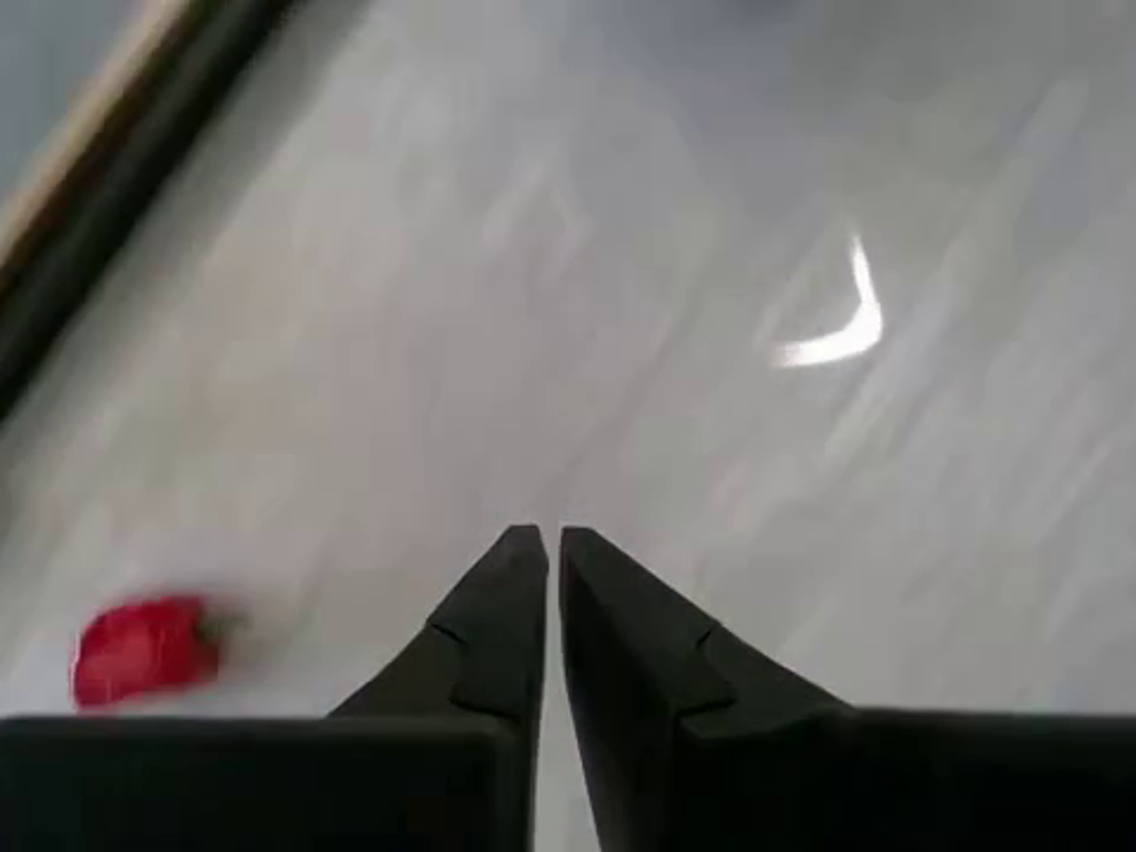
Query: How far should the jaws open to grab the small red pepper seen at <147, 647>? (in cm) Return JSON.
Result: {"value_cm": 2.3}
